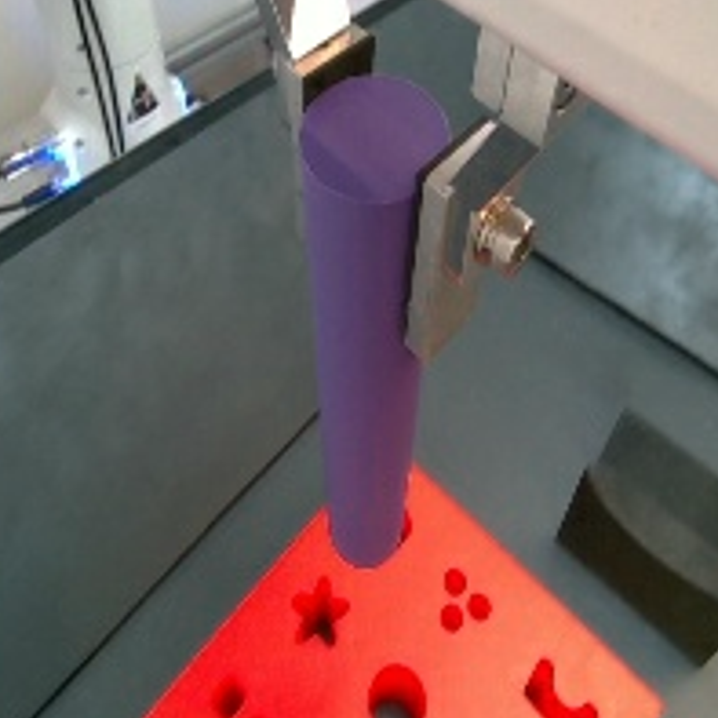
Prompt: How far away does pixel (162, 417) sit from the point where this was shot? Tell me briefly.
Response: 44.0 centimetres or so.

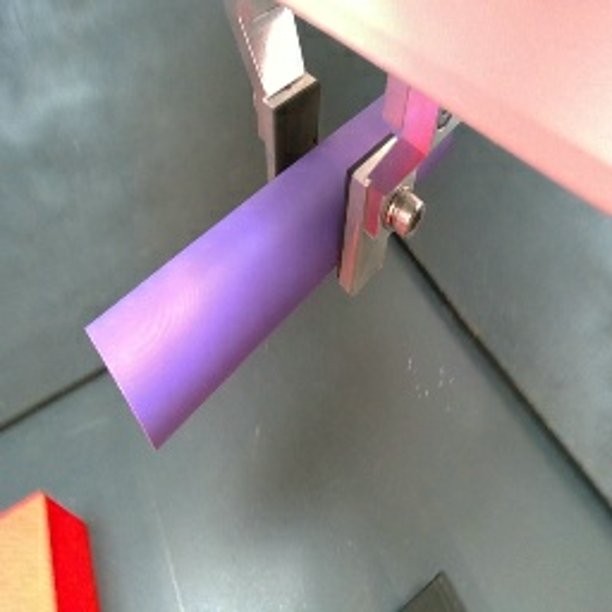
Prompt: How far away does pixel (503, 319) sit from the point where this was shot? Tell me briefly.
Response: 28.0 centimetres or so.

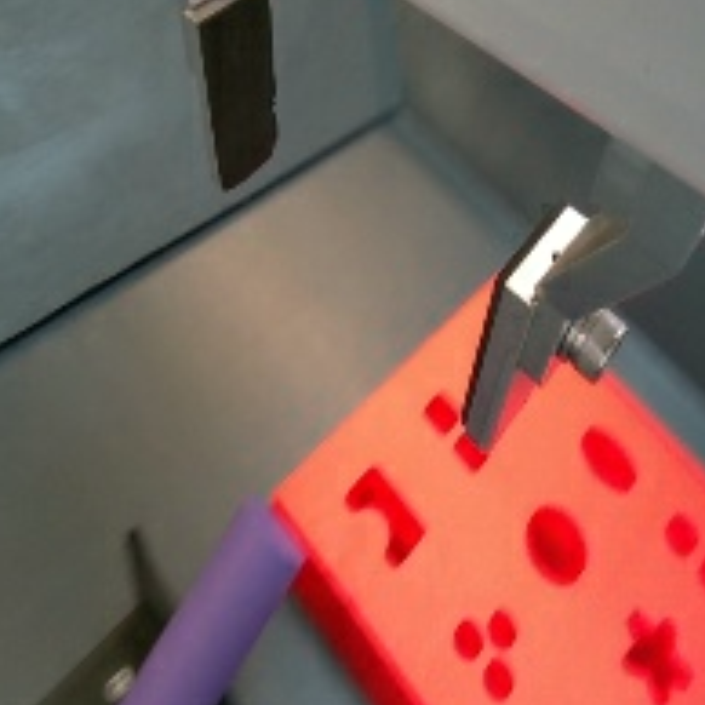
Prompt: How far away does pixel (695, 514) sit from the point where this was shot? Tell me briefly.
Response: 36.3 centimetres or so.

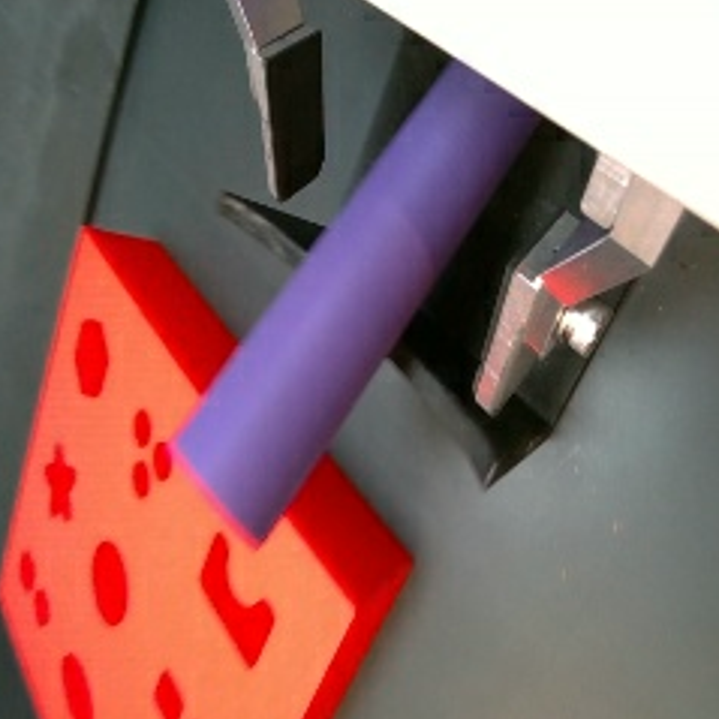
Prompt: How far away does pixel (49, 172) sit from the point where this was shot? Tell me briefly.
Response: 33.6 centimetres or so.

